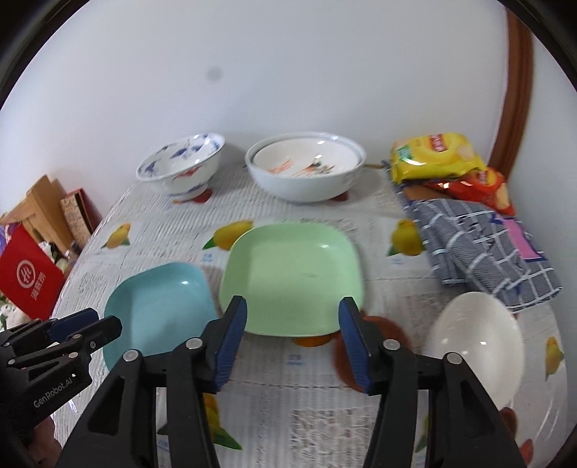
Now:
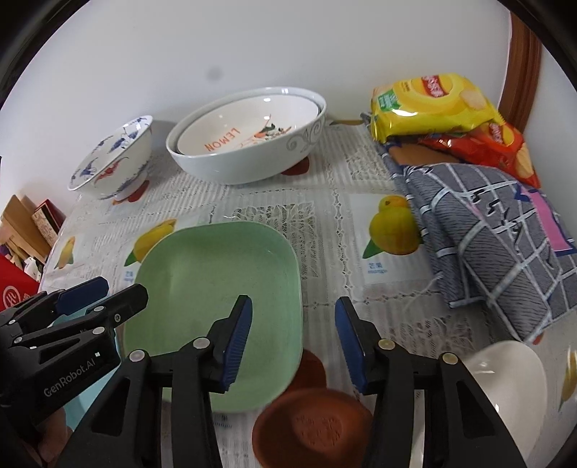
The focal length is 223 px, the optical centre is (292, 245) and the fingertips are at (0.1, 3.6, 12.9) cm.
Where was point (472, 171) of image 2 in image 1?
[458, 204]
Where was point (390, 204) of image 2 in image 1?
[403, 225]
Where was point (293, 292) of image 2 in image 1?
[351, 270]
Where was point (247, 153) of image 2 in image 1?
[313, 181]
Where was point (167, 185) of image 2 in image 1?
[234, 195]
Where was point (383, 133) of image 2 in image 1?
[399, 177]
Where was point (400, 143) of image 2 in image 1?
[410, 184]
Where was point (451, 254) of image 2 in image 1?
[442, 253]
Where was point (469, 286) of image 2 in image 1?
[456, 271]
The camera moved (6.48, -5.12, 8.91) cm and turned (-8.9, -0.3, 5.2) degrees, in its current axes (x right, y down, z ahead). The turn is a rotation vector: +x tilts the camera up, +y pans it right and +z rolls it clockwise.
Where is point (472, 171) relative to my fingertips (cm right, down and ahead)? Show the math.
Same point in image 1: (458, 204)
Lens distortion: too large to triangulate
Estimated depth: about 16.7 cm
Right of the camera: about 18.8 cm
Down from the camera: about -7.8 cm
From the fingertips = (right, down, depth) - fingertips = (18.8, -7.8, 16.7) - (0.1, 3.6, 12.9) = (18.7, -11.4, 3.8) cm
Would closing now pinch that exact spot? no
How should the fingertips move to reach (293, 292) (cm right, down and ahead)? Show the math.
Same point in image 1: (351, 270)
Lens distortion: small
Corrected for the turn = (351, 270) rotated by (8.9, 0.3, -5.2) degrees = (352, 230)
Disparity in y = 230 - 292 = -62 px
Pixels from centre = 230 - 245 = -15 px
Depth = (focal length * move down - pixels from centre * move ahead) / disparity = (223 * (-5.12) - (-15) * 8.91) / (-62) = (-1141.76 - (-133.65)) / (-62) = -1008.11 / (-62) = 16.3 cm
Right of the camera = (x - centre x) * depth / focal length = (293 - 292) * 16.3 / 223 = 0.1 cm
Down from the camera = (y - centre y) * depth / focal length = (292 - 245) * 16.3 / 223 = 3.4 cm
From the fingertips = (right, down, depth) - fingertips = (0.1, 3.4, 16.3) - (0.1, 3.6, 12.9) = (0.0, -0.2, 3.4) cm
Would closing now pinch that exact spot? no
